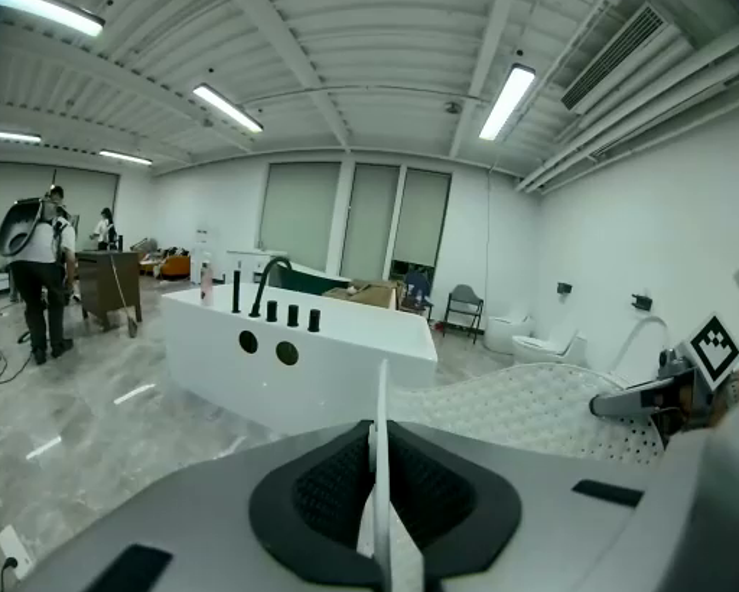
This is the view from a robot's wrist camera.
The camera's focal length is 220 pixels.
Which is at less depth: the spot at pixel [570, 269] or the spot at pixel [184, 286]?

the spot at pixel [570, 269]

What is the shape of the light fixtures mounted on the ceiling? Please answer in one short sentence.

The ceiling light fixtures are long, narrow rectangles.

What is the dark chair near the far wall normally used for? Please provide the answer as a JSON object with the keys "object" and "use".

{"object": "chair", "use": "sitting"}

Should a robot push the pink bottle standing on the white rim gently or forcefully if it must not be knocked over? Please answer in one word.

Gently

Does the bathtub at [299, 357] fall at a range of less than 30 centimetres from the camera?

no

